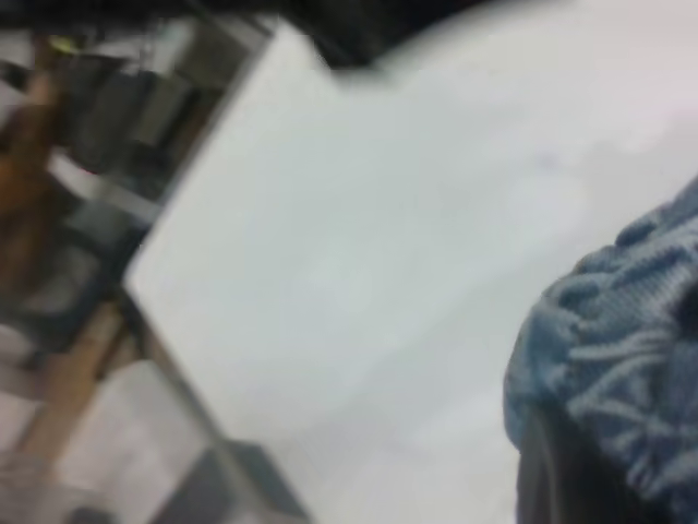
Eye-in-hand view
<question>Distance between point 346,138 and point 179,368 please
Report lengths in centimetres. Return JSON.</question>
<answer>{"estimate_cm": 30.1}</answer>
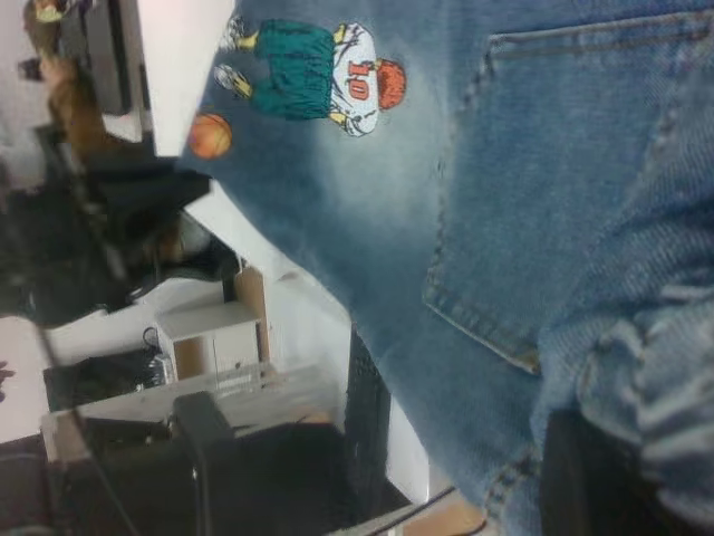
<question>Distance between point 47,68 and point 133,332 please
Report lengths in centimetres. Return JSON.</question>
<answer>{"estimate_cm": 122.3}</answer>
